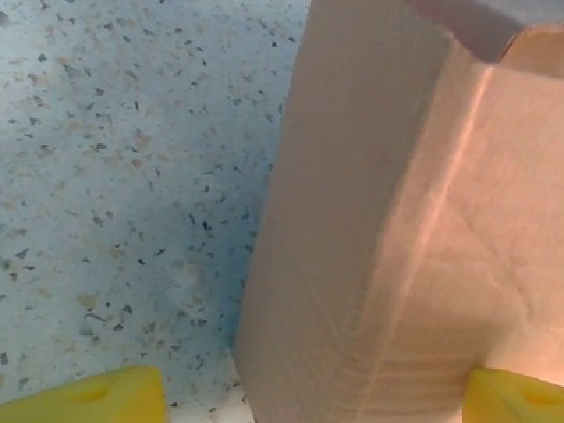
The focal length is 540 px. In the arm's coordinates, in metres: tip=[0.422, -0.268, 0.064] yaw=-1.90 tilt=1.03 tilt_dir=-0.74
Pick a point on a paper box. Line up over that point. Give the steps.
Paper box: pixel (481, 194)
Where the gripper would land: (313, 395)
Gap right in the picture ≈ 0.000 m
Gap up in the picture ≈ 0.023 m
Picture right, in the arm's axes = (cos(yaw), sin(yaw)) = (cos(-1.90), sin(-1.90)) = (-0.323, -0.946)
Picture up, in the arm's axes = (-sin(yaw), cos(yaw)) = (0.946, -0.323)
Move = gap right * picture right + gap up * picture up = 0.000 * (-0.323, -0.946) + 0.023 * (0.946, -0.323) = (0.022, -0.007) m
Goal = tip + move = (0.422, -0.268) + (0.022, -0.007) = (0.444, -0.275) m
Length of the move = sqrt(0.022^2 + (-0.007)^2) = 0.023 m
Lined up before moving (within 0.02 m)? 0.023 >= 0.02, so no
